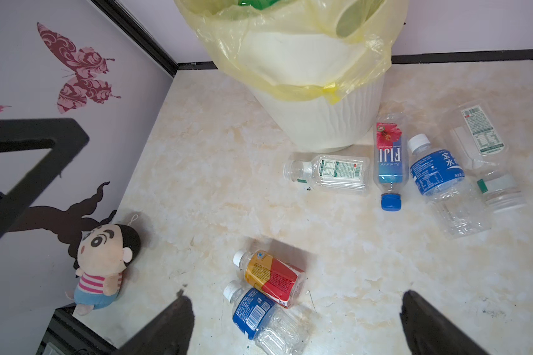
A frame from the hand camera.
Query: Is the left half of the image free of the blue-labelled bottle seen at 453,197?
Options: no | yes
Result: yes
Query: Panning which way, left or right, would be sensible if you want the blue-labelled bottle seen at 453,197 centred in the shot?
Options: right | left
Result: right
